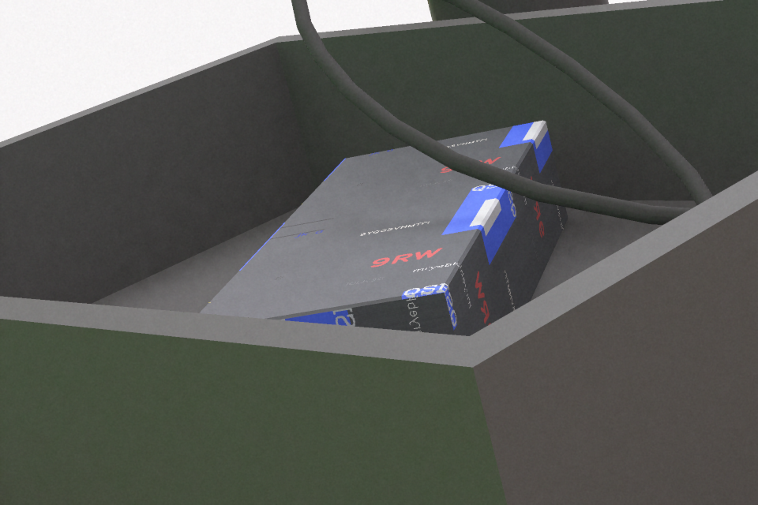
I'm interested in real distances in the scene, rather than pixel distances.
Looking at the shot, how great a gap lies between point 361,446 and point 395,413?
0.59 inches

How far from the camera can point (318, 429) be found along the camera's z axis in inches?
14.03

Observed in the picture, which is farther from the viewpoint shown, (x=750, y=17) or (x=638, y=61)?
(x=638, y=61)

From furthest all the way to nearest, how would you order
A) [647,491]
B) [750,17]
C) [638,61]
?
[638,61], [750,17], [647,491]

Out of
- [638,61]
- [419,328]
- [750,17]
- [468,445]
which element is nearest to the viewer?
[468,445]

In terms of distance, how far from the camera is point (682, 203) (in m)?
0.647

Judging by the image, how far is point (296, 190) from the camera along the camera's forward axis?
31.17 inches

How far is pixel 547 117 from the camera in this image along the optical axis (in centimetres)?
68.3

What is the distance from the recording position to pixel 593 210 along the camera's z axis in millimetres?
530

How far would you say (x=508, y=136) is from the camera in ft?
2.107

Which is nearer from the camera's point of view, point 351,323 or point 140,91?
point 351,323

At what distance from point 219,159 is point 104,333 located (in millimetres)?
366

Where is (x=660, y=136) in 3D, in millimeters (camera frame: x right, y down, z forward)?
(87, -36, 552)

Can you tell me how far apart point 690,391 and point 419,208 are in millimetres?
224

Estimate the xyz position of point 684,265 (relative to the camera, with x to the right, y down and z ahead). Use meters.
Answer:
(0.061, 0.003, 0.356)

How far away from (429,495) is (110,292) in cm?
40.7

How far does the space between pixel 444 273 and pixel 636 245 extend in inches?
5.47

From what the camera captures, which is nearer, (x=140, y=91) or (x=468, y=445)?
(x=468, y=445)

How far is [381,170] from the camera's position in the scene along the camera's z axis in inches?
25.17

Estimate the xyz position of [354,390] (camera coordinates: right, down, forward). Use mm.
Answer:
(-5, 26, 343)

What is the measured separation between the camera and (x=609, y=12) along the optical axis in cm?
64.3

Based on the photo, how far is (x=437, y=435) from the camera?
330 mm

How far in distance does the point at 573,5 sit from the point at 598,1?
0.057ft
